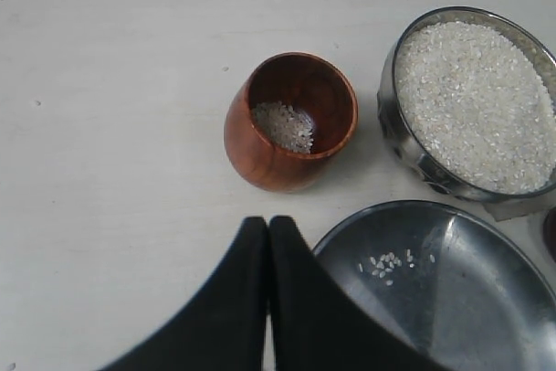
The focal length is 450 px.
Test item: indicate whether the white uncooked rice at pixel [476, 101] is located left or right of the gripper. Right.
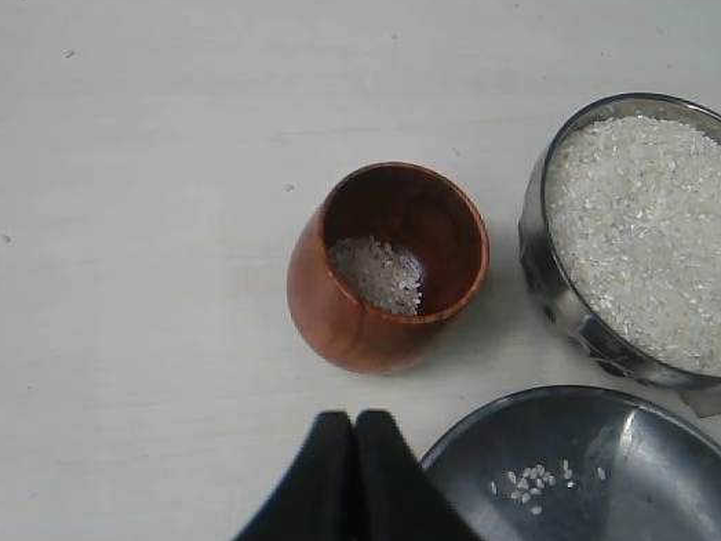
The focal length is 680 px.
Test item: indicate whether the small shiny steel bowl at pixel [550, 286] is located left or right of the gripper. Right.
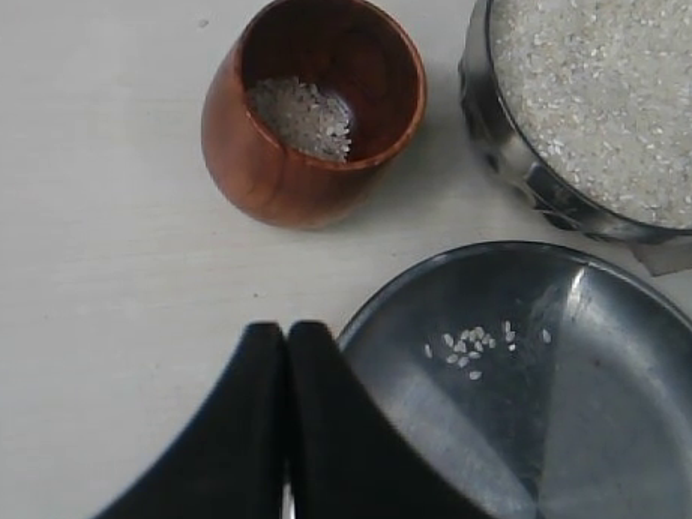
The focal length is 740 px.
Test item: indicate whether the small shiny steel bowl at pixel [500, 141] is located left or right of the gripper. Right.
